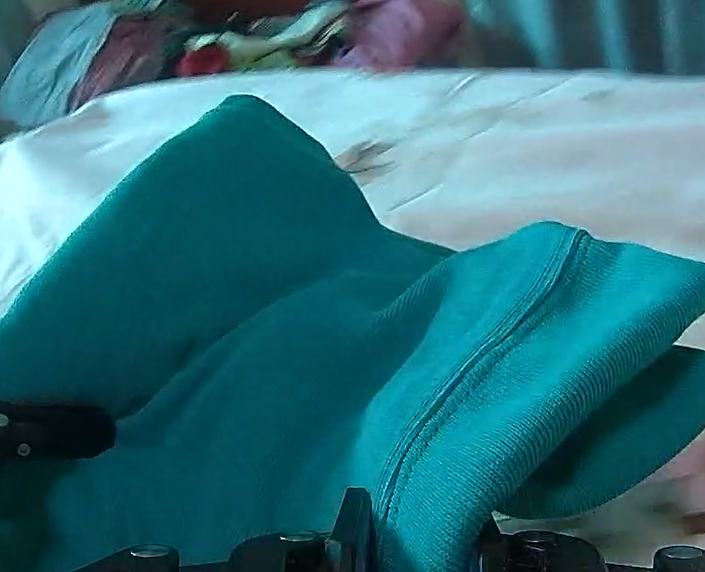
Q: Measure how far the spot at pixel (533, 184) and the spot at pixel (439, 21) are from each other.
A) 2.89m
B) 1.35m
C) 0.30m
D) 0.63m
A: B)
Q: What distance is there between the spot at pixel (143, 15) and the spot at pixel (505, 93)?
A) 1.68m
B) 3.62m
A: A)
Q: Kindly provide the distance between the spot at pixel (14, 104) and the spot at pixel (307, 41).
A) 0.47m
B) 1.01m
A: B)
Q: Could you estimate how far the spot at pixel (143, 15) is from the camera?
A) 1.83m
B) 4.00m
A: A)
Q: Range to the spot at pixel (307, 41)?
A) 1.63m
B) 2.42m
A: A)
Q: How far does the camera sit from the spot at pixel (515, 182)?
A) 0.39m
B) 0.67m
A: A)
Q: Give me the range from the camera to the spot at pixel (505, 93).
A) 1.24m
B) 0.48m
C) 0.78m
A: B)
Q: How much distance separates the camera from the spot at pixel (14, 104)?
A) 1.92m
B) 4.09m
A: A)
